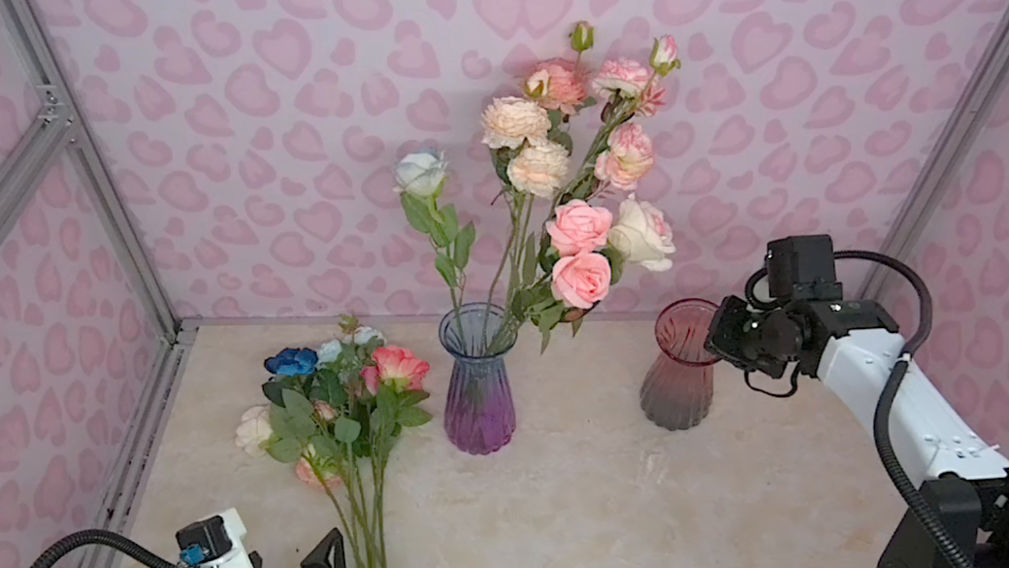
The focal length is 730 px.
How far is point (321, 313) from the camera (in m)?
1.25
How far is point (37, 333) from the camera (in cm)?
94.7
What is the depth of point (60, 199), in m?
0.98
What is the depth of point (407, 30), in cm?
91.3
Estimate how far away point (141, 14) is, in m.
0.89
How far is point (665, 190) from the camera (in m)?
1.09
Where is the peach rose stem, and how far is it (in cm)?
(518, 135), 78.6 cm
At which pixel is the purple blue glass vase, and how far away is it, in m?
(480, 335), 0.961 m
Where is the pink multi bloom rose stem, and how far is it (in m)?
(622, 154), 0.767 m
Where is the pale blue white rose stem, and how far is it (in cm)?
(420, 178), 84.9 cm
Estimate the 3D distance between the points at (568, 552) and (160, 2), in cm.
85.6
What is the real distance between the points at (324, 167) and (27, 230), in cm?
38.9
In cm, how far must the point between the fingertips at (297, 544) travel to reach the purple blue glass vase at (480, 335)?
37.9
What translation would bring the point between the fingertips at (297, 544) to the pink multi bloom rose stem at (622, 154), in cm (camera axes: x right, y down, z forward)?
33.0, -39.9, 5.5
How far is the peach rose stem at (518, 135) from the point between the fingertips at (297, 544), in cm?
48.5
